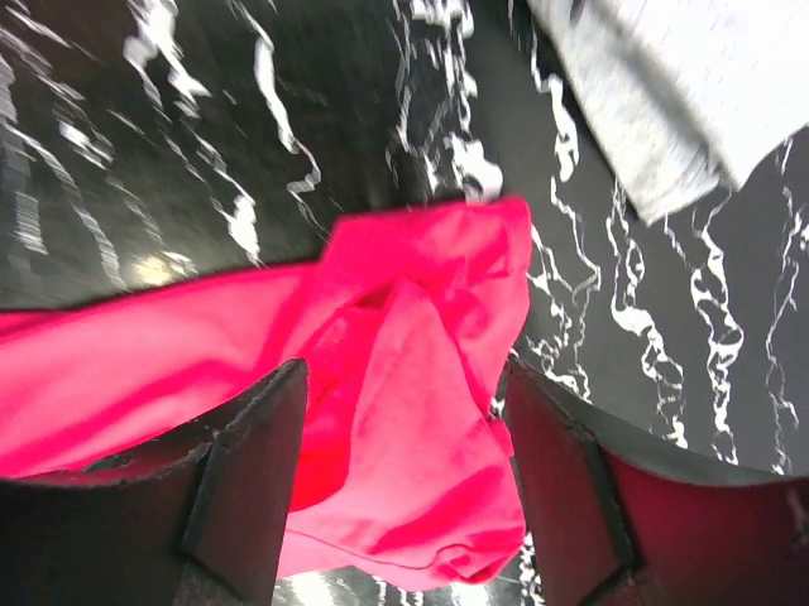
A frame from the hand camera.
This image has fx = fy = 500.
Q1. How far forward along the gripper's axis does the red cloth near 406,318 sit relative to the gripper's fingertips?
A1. 7.7 cm

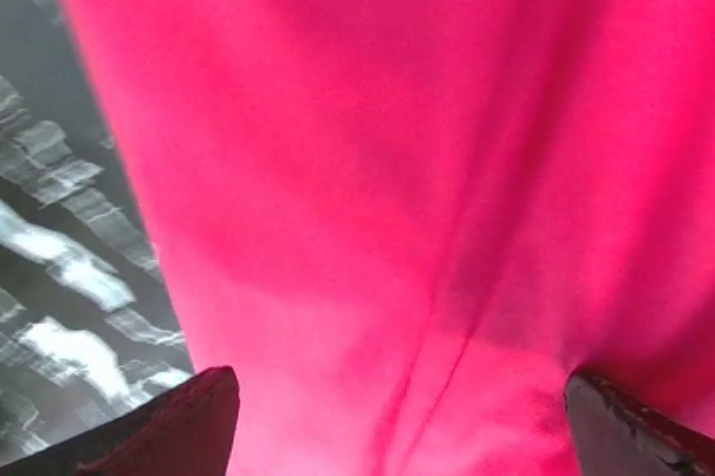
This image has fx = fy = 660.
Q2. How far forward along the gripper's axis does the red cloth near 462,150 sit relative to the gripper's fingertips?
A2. 1.9 cm

